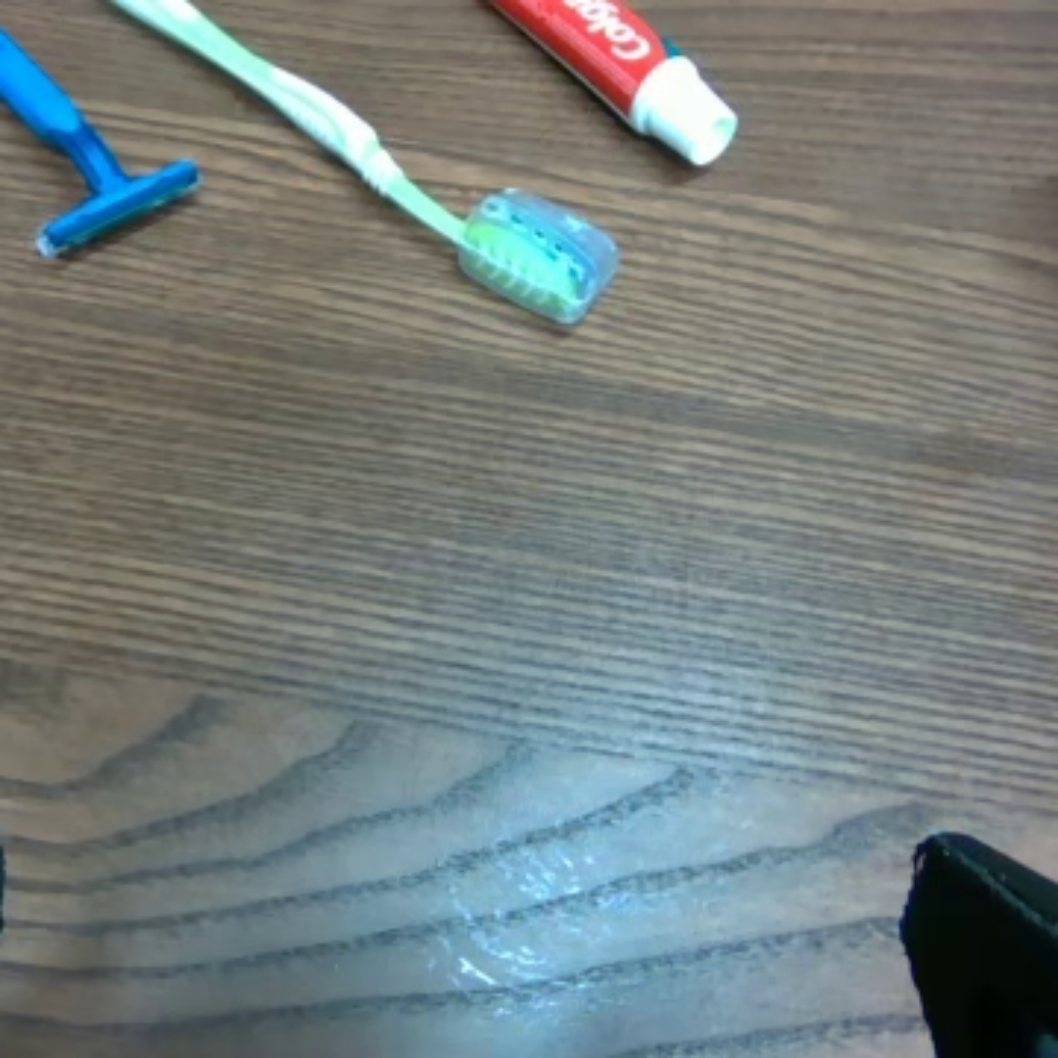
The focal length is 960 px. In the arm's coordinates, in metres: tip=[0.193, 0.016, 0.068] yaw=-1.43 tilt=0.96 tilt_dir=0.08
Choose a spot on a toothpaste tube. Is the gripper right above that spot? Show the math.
Toothpaste tube: pixel (665, 104)
Spot straight below the gripper: (398, 948)
Error right in the picture ≈ 0.064 m
Error up in the picture ≈ 0.208 m
Picture right, in the arm's axes = (cos(yaw), sin(yaw)) = (cos(-1.43), sin(-1.43)) = (0.140, -0.990)
Picture up, in the arm's axes = (-sin(yaw), cos(yaw)) = (0.990, 0.140)
Move = error right × picture right + error up × picture up = 0.064 × (0.140, -0.990) + 0.208 × (0.990, 0.140) = (0.215, -0.034) m
New position = tip + move = (0.193, 0.016) + (0.215, -0.034) = (0.408, -0.018) m
Length of the move = √(0.215² + (-0.034)²) = 0.218 m
Lined up (within 0.02 m)? 0.218 ≥ 0.02, so no
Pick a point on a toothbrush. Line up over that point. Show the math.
Toothbrush: pixel (536, 251)
Spot straight below the gripper: (398, 948)
Error right in the picture ≈ 0.028 m
Error up in the picture ≈ 0.153 m
Picture right, in the arm's axes = (cos(yaw), sin(yaw)) = (cos(-1.43), sin(-1.43)) = (0.140, -0.990)
Picture up, in the arm's axes = (-sin(yaw), cos(yaw)) = (0.990, 0.140)
Move = error right × picture right + error up × picture up = 0.028 × (0.140, -0.990) + 0.153 × (0.990, 0.140) = (0.155, -0.006) m
New position = tip + move = (0.193, 0.016) + (0.155, -0.006) = (0.348, 0.010) m
Length of the move = √(0.155² + (-0.006)²) = 0.155 m
Lined up before the move (within 0.02 m)? 0.155 ≥ 0.02, so no
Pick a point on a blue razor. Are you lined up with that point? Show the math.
Blue razor: pixel (124, 195)
Spot straight below the gripper: (398, 948)
Error right in the picture ≈ -0.072 m
Error up in the picture ≈ 0.164 m
Picture right, in the arm's axes = (cos(yaw), sin(yaw)) = (cos(-1.43), sin(-1.43)) = (0.140, -0.990)
Picture up, in the arm's axes = (-sin(yaw), cos(yaw)) = (0.990, 0.140)
Move = error right × picture right + error up × picture up = -0.072 × (0.140, -0.990) + 0.164 × (0.990, 0.140) = (0.152, 0.094) m
New position = tip + move = (0.193, 0.016) + (0.152, 0.094) = (0.345, 0.110) m
Length of the move = √(0.152² + 0.094²) = 0.179 m
Lined up (within 0.02 m)? 0.179 ≥ 0.02, so no
